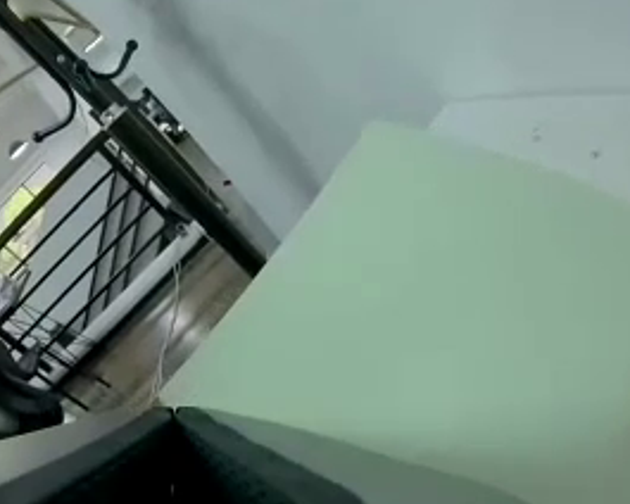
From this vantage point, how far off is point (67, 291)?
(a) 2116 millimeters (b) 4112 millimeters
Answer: (a) 2116 millimeters
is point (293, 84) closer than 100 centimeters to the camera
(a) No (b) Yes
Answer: (b) Yes
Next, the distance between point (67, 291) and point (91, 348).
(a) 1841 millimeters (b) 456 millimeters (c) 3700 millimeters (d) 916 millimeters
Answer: (b) 456 millimeters
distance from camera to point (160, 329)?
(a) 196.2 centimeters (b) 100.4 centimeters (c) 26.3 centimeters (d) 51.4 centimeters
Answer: (a) 196.2 centimeters
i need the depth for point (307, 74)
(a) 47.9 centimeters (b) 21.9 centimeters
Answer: (a) 47.9 centimeters
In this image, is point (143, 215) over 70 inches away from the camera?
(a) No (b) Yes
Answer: (b) Yes
